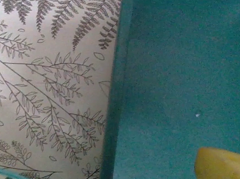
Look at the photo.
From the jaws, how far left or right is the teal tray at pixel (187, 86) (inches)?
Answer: right: 3.0
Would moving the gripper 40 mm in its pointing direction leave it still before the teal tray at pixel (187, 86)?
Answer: Yes
